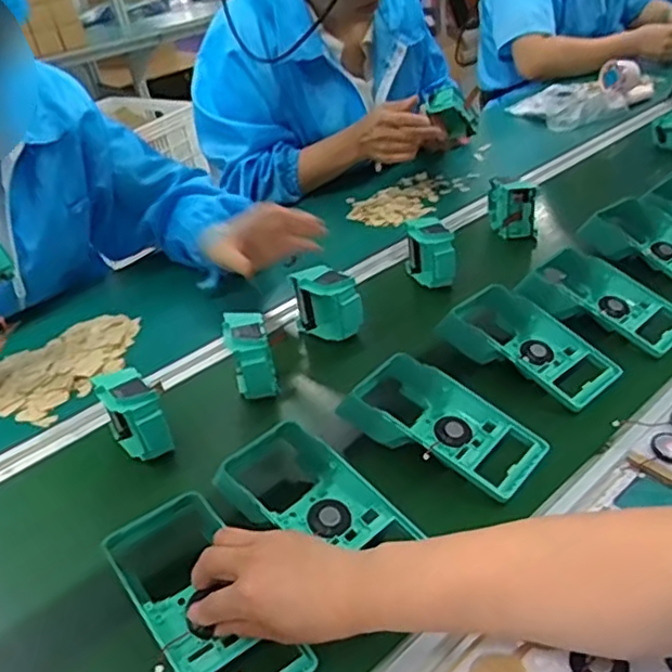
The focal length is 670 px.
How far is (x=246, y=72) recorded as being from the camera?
114.1 centimetres

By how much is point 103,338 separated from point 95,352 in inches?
1.63

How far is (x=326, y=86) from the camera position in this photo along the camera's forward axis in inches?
46.30

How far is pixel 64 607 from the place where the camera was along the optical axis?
539mm

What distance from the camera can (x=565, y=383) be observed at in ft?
2.295

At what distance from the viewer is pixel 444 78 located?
1411 mm

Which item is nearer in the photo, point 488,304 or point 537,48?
point 488,304

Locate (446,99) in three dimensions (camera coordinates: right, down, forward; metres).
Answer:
(0.180, -0.376, 1.116)

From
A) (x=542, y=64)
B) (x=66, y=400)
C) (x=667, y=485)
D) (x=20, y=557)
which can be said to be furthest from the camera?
(x=542, y=64)

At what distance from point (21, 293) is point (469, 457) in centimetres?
64.2

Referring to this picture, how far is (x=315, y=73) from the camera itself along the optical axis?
1.163m

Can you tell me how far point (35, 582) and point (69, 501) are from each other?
8.1 cm

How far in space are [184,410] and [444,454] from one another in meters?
0.276

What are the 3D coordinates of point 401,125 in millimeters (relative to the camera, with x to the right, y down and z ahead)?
(106, -323, 1081)

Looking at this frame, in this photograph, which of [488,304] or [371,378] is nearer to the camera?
[371,378]

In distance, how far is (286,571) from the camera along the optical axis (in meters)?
0.402

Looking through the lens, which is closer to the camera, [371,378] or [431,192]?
[371,378]

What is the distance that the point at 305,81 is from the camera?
3.817 ft

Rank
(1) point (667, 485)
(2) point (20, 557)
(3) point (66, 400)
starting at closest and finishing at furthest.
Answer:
(1) point (667, 485)
(2) point (20, 557)
(3) point (66, 400)

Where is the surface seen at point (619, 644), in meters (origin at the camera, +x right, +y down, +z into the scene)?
(0.157, 0.170, 0.343)

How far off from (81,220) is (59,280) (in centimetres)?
8.9

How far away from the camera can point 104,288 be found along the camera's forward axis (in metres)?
1.105

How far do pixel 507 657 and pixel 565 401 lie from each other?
0.975 ft
